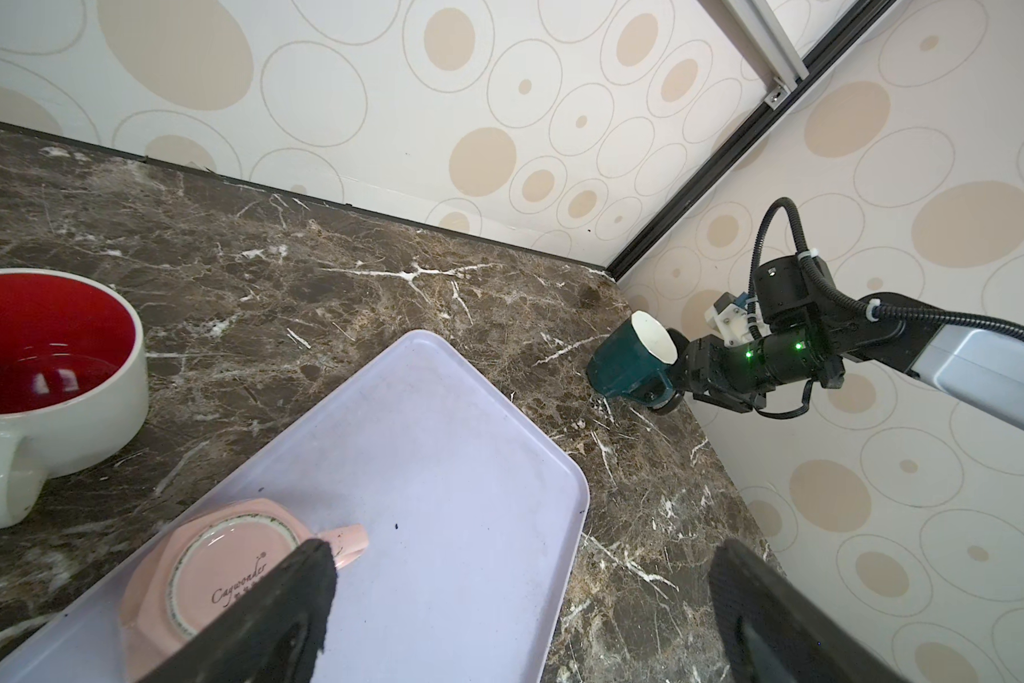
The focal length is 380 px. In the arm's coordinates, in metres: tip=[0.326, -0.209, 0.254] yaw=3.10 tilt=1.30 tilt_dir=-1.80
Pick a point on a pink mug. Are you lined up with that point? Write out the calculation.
Pink mug: pixel (218, 554)
Spot straight below the gripper: (306, 681)
Offset right in the image ≈ -0.067 m
Offset up in the image ≈ 0.027 m
Image right, in the arm's axes = (cos(yaw), sin(yaw)) = (cos(3.10), sin(3.10)) = (-0.999, 0.042)
Image up, in the arm's axes = (-sin(yaw), cos(yaw)) = (-0.042, -0.999)
Move = offset right × image right + offset up × image up = -0.067 × (-0.999, 0.042) + 0.027 × (-0.042, -0.999) = (0.066, -0.030) m
Target = tip + move = (0.326, -0.209) + (0.066, -0.030) = (0.392, -0.239) m
Length of the move = √(0.066² + (-0.030)²) = 0.072 m
Lined up (within 0.02 m)? 0.072 ≥ 0.02, so no
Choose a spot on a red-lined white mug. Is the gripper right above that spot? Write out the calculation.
Red-lined white mug: pixel (97, 402)
Spot straight below the gripper: (306, 681)
Offset right in the image ≈ -0.150 m
Offset up in the image ≈ 0.092 m
Image right, in the arm's axes = (cos(yaw), sin(yaw)) = (cos(3.10), sin(3.10)) = (-0.999, 0.042)
Image up, in the arm's axes = (-sin(yaw), cos(yaw)) = (-0.042, -0.999)
Move = offset right × image right + offset up × image up = -0.150 × (-0.999, 0.042) + 0.092 × (-0.042, -0.999) = (0.146, -0.098) m
Target = tip + move = (0.326, -0.209) + (0.146, -0.098) = (0.472, -0.307) m
Length of the move = √(0.146² + (-0.098)²) = 0.176 m
Lined up (within 0.02 m)? 0.176 ≥ 0.02, so no
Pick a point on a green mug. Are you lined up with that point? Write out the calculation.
Green mug: pixel (635, 356)
Spot straight below the gripper: (306, 681)
Offset right in the image ≈ 0.278 m
Offset up in the image ≈ 0.315 m
Image right, in the arm's axes = (cos(yaw), sin(yaw)) = (cos(3.10), sin(3.10)) = (-0.999, 0.042)
Image up, in the arm's axes = (-sin(yaw), cos(yaw)) = (-0.042, -0.999)
Move = offset right × image right + offset up × image up = 0.278 × (-0.999, 0.042) + 0.315 × (-0.042, -0.999) = (-0.291, -0.303) m
Target = tip + move = (0.326, -0.209) + (-0.291, -0.303) = (0.035, -0.512) m
Length of the move = √((-0.291)² + (-0.303)²) = 0.420 m
Lined up (within 0.02 m)? 0.420 ≥ 0.02, so no
